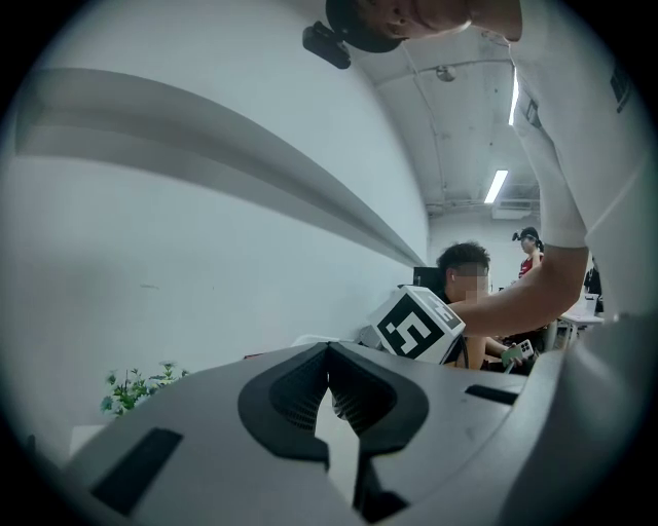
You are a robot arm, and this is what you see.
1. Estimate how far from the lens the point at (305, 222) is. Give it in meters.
0.658
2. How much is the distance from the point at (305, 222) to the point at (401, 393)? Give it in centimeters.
66.6
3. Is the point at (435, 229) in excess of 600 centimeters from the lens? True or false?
false
